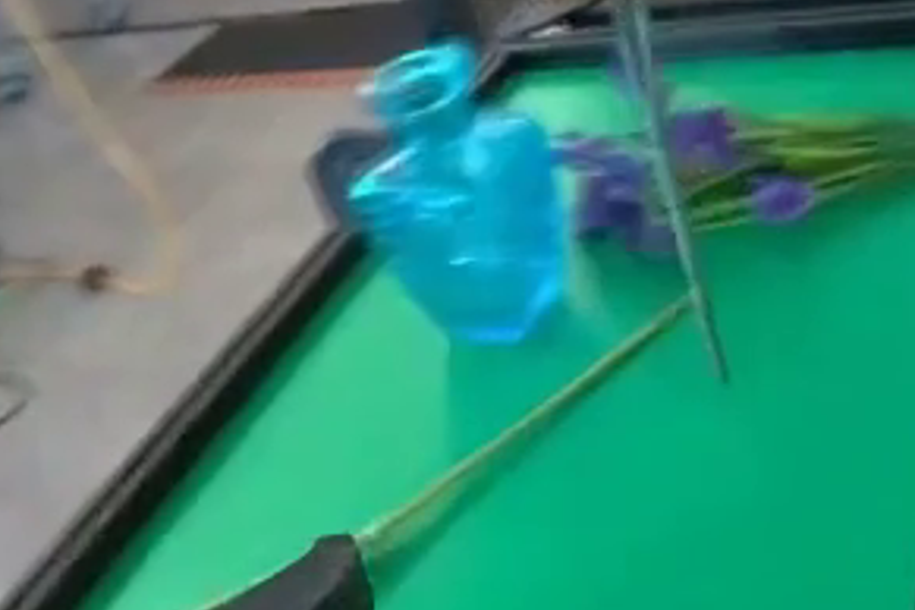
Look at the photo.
### Is the breadth of the blue vase smaller than 20 cm? (yes/no)
Yes

### what length is the blue vase
Roughly is fine.
Roughly 13 cm

### Looking at this photo, what's the depth of the blue vase? Roughly is fine.
Roughly 42 cm

